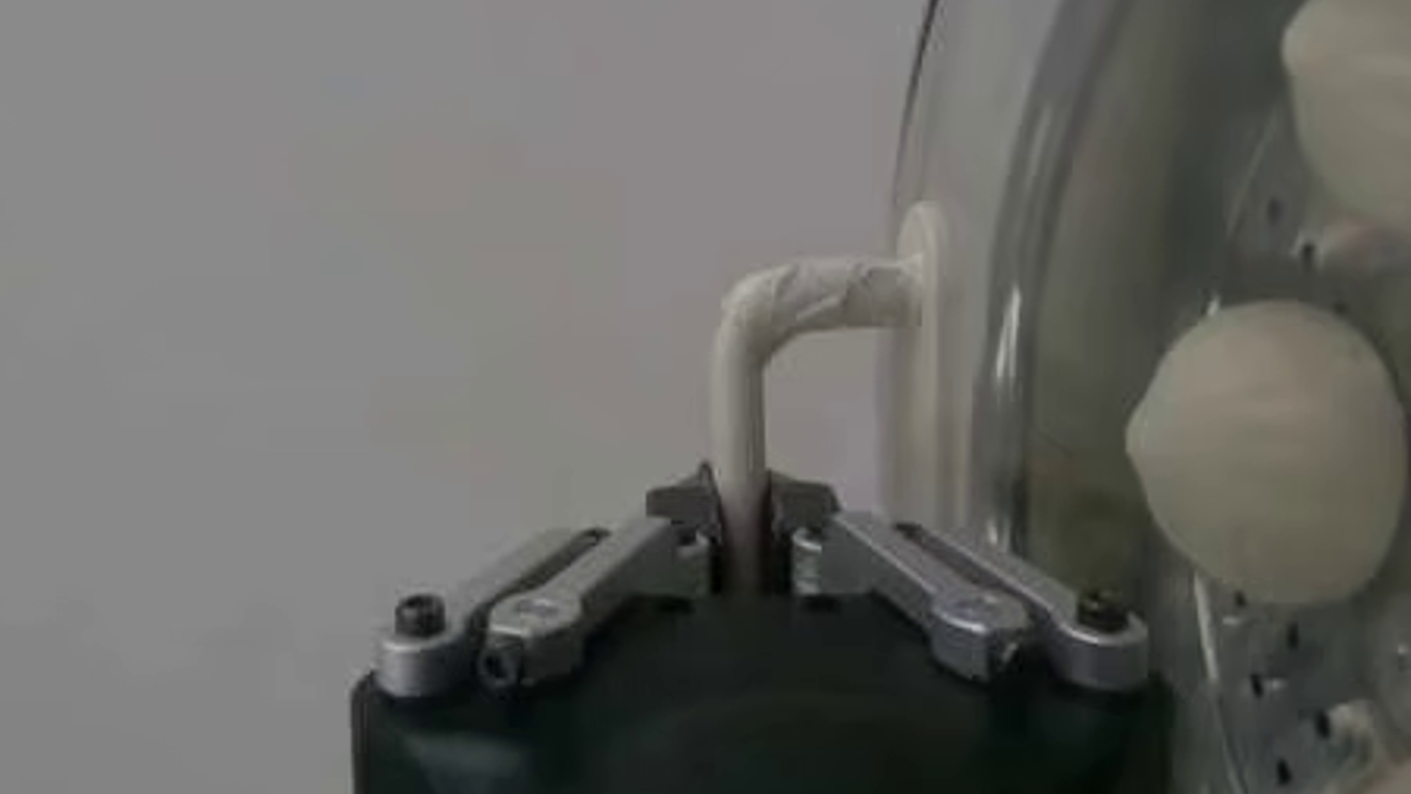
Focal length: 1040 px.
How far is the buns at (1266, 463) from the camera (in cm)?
25.8
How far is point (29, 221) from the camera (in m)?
0.50
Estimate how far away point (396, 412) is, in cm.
51.0
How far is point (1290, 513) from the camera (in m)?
0.24
